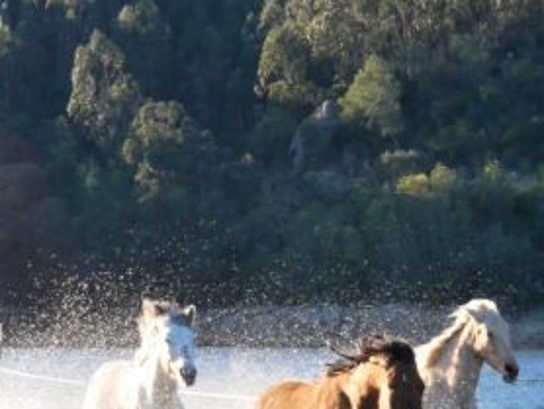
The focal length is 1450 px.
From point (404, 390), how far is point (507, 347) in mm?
5471

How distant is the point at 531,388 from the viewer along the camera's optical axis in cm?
5412

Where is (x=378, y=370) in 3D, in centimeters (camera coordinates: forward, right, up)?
(1302, 96, -150)

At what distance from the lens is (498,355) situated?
17759 mm

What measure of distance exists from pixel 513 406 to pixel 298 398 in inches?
1202

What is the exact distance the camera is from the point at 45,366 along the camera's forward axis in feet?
210

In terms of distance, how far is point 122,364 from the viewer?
63.2ft

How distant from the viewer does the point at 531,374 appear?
212 ft

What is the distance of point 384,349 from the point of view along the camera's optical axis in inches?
503

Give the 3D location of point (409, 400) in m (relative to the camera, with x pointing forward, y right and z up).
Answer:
(12.61, 1.20, -1.71)

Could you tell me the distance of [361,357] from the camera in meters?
13.3

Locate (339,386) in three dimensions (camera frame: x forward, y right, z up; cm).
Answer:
(1370, 64, -172)

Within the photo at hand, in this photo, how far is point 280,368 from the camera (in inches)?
2503

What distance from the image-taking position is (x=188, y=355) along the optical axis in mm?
15939
